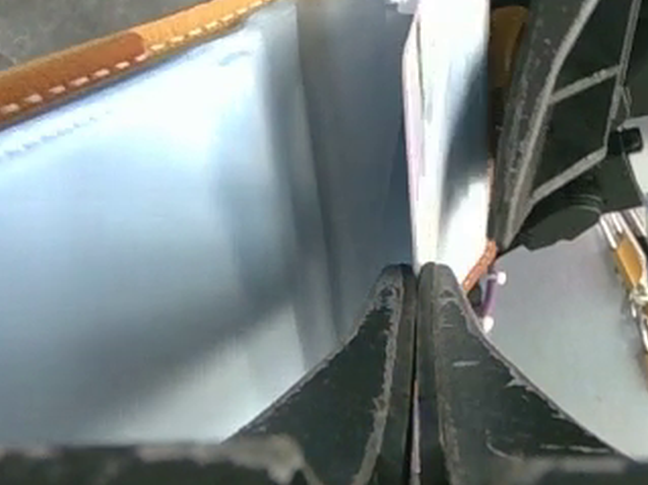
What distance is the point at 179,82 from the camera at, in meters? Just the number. 0.113
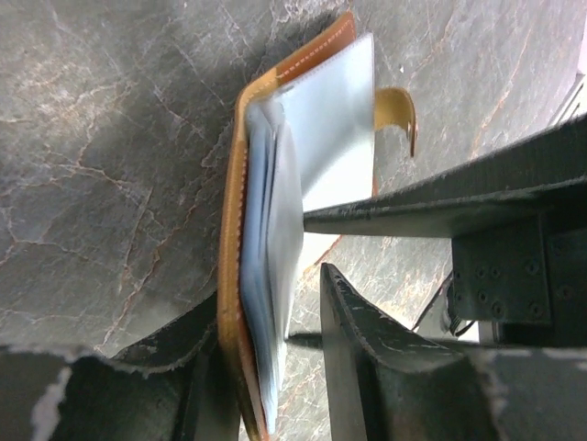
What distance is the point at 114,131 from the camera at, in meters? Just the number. 0.115
